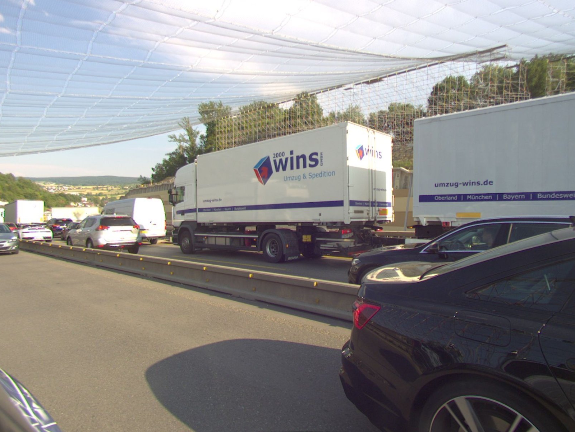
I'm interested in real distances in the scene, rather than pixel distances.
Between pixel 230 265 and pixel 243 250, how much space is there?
4.17ft

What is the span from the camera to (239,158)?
41.8 feet

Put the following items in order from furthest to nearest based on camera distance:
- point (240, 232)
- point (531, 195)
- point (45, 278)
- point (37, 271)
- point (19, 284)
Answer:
point (240, 232) > point (37, 271) > point (45, 278) > point (19, 284) > point (531, 195)

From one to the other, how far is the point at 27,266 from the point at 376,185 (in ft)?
38.6

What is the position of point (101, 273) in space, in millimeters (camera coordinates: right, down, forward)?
(-5167, 1562, 10266)

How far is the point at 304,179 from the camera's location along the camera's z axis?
34.9ft

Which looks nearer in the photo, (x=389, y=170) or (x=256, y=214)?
(x=389, y=170)

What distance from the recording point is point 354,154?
32.1ft

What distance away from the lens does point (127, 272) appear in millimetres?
10151

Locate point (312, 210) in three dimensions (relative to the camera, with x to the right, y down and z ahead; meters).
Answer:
(0.73, -0.16, 10.41)

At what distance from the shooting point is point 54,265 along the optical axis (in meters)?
12.4

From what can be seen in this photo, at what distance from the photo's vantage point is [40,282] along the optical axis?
889 cm

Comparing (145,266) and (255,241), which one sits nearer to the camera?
(145,266)

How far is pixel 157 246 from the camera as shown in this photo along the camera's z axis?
875 inches

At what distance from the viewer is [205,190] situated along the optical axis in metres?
14.2

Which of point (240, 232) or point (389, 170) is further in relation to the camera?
point (240, 232)

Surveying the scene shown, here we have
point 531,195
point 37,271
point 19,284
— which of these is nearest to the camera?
point 531,195

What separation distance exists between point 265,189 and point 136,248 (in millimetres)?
6503

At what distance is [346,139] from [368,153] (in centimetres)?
107

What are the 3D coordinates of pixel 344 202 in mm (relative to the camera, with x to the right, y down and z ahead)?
(1558, -367, 9680)

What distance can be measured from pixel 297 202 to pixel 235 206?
298 centimetres

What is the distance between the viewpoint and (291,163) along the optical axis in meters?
11.0

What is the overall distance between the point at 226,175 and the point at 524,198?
950 cm
